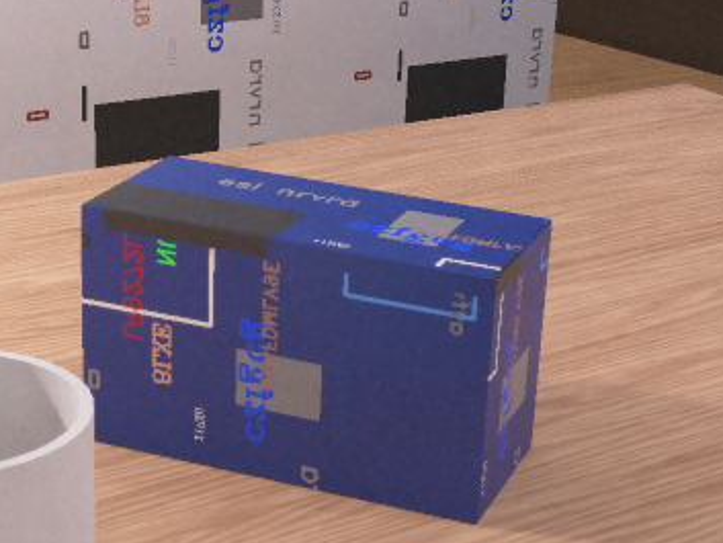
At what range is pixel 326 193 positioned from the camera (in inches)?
23.00

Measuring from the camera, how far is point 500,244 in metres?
0.545

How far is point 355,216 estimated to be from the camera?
564mm

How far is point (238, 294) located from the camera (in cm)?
55.2

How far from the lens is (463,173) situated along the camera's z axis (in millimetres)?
893

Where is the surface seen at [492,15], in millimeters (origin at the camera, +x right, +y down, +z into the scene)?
(85, -166, 1163)

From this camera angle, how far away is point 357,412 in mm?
550

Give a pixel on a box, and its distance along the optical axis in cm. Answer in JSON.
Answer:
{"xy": [314, 332], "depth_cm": 54.6}

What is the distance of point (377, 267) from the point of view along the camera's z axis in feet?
1.744

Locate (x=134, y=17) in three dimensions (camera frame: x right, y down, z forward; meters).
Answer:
(-0.127, -0.142, 1.011)

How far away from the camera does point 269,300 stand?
54.9 cm
